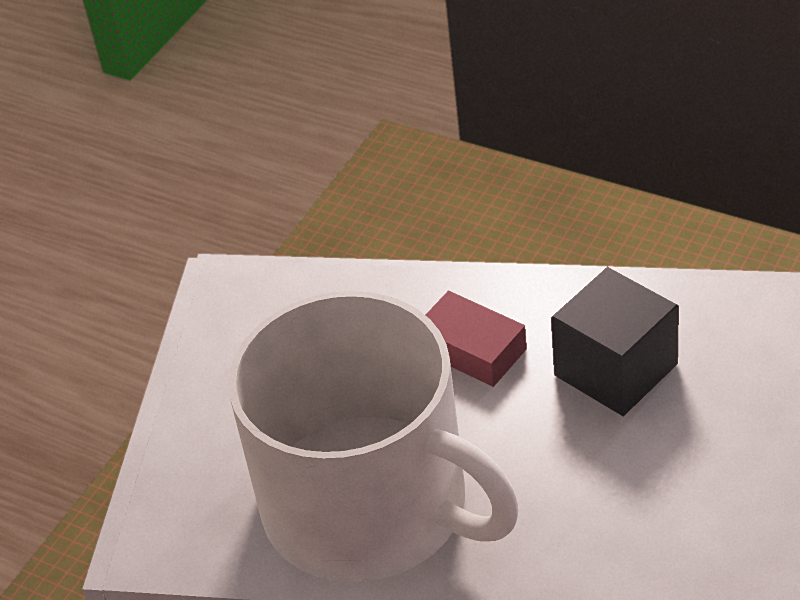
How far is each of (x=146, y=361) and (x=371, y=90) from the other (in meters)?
0.678

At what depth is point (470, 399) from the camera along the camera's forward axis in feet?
2.550

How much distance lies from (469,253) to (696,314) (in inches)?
29.26

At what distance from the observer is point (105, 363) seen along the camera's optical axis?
2.652 meters

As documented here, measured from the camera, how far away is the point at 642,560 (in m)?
0.709

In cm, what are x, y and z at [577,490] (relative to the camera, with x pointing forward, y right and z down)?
(73.7, 7.3, 7.9)

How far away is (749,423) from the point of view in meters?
0.752

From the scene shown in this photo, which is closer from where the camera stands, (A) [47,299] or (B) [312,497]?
(B) [312,497]

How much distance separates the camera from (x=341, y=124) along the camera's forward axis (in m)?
2.981

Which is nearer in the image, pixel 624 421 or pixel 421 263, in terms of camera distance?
pixel 624 421

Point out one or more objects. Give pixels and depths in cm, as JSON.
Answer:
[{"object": "block", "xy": [478, 337], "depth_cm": 78.1}]

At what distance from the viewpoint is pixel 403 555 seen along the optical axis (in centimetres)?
71.0

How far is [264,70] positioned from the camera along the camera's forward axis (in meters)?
3.104

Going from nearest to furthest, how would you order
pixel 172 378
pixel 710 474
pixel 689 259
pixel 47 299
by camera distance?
pixel 710 474
pixel 172 378
pixel 689 259
pixel 47 299

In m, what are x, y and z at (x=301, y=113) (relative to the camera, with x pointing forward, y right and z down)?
(3.012, -0.167, -0.315)

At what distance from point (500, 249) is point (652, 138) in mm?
284

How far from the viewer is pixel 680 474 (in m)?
0.737

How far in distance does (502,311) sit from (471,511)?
0.374 feet
